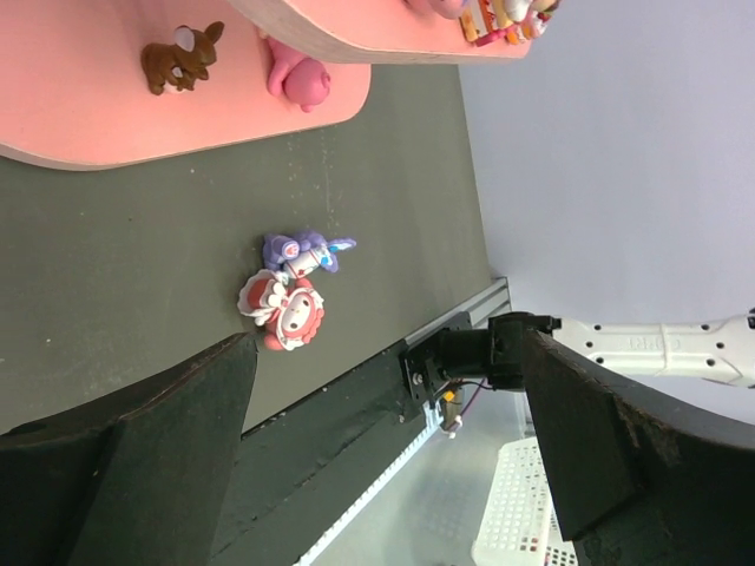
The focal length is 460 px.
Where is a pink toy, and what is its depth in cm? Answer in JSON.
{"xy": [289, 313], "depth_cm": 34.1}
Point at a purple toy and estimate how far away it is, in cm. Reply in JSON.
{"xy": [304, 252], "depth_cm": 35.6}
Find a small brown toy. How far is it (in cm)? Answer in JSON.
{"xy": [179, 65], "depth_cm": 25.6}
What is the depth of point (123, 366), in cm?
26.9
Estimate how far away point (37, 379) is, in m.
0.233
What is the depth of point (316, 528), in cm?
38.4
